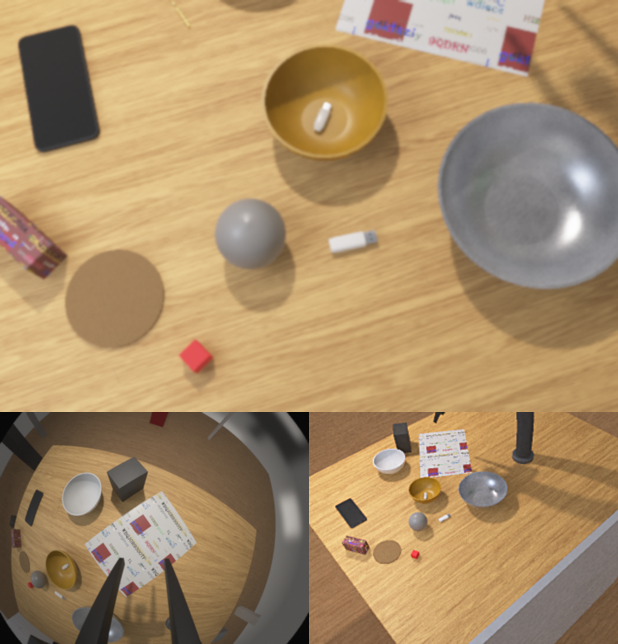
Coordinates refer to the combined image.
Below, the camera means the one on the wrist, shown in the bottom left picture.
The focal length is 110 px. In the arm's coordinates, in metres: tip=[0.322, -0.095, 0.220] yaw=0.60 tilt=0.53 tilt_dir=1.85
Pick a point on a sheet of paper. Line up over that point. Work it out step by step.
Sheet of paper: pixel (142, 542)
Going straight down, the gripper lands at: (137, 547)
Error right in the image ≈ 0.015 m
Error up in the image ≈ 0.014 m
Image right, in the arm's axes = (cos(yaw), sin(yaw)) = (cos(0.60), sin(0.60)) = (0.825, 0.565)
Image up, in the arm's axes = (-sin(yaw), cos(yaw)) = (-0.565, 0.825)
Move = error right · image right + error up · image up = 0.015 · (0.825, 0.565) + 0.014 · (-0.565, 0.825) = (0.004, 0.020) m
Goal = tip + move = (0.322, -0.095) + (0.004, 0.020) = (0.326, -0.075) m
Distance to move = √(0.004² + 0.020²) = 0.02040 m
Lined up before moving (within 0.02 m)? 0.02040 ≥ 0.02, so no
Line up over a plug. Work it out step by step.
Plug: pixel (65, 566)
Going straight down, the gripper lands at: (137, 547)
Error right in the image ≈ -0.239 m
Error up in the image ≈ -0.071 m
Image right, in the arm's axes = (cos(yaw), sin(yaw)) = (cos(0.60), sin(0.60)) = (0.825, 0.565)
Image up, in the arm's axes = (-sin(yaw), cos(yaw)) = (-0.565, 0.825)
Move = error right · image right + error up · image up = -0.239 · (0.825, 0.565) + (-0.071) · (-0.565, 0.825) = (-0.157, -0.194) m
Goal = tip + move = (0.322, -0.095) + (-0.157, -0.194) = (0.165, -0.289) m
Distance to move = √((-0.157)² + (-0.194)²) = 0.250 m
Lined up before moving (within 0.02 m)? 0.250 ≥ 0.02, so no
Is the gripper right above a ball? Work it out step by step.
Ball: pixel (42, 577)
Going straight down, the gripper lands at: (137, 547)
Error right in the image ≈ -0.346 m
Error up in the image ≈ -0.121 m
Image right, in the arm's axes = (cos(yaw), sin(yaw)) = (cos(0.60), sin(0.60)) = (0.825, 0.565)
Image up, in the arm's axes = (-sin(yaw), cos(yaw)) = (-0.565, 0.825)
Move = error right · image right + error up · image up = -0.346 · (0.825, 0.565) + (-0.121) · (-0.565, 0.825) = (-0.217, -0.295) m
Goal = tip + move = (0.322, -0.095) + (-0.217, -0.295) = (0.105, -0.390) m
Distance to move = √((-0.217)² + (-0.295)²) = 0.366 m
Lined up (within 0.02 m)? 0.366 ≥ 0.02, so no
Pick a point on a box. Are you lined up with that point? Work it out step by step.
Box: pixel (127, 478)
Going straight down, the gripper lands at: (137, 547)
Error right in the image ≈ -0.031 m
Error up in the image ≈ 0.160 m
Image right, in the arm's axes = (cos(yaw), sin(yaw)) = (cos(0.60), sin(0.60)) = (0.825, 0.565)
Image up, in the arm's axes = (-sin(yaw), cos(yaw)) = (-0.565, 0.825)
Move = error right · image right + error up · image up = -0.031 · (0.825, 0.565) + 0.160 · (-0.565, 0.825) = (-0.116, 0.114) m
Goal = tip + move = (0.322, -0.095) + (-0.116, 0.114) = (0.206, 0.019) m
Distance to move = √((-0.116)² + 0.114²) = 0.163 m
Lined up (within 0.02 m)? 0.163 ≥ 0.02, so no
